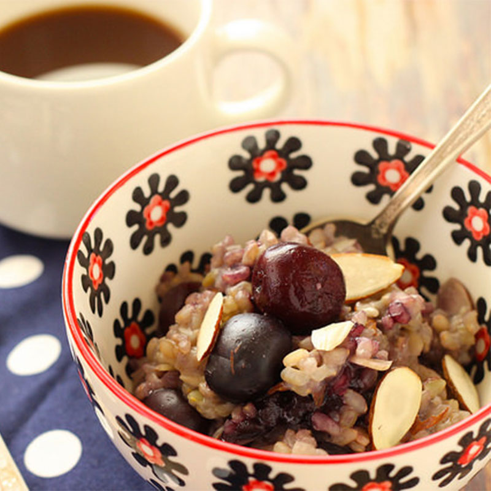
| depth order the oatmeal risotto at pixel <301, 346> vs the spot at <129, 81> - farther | spot at <129, 81> |
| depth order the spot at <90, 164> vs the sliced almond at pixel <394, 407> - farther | spot at <90, 164> |
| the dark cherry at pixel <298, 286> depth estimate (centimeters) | 34.4 |
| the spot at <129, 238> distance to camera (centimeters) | 37.7 |
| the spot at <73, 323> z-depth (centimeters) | 33.1 |
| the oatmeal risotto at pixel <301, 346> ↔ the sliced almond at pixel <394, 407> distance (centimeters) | 2.8 |
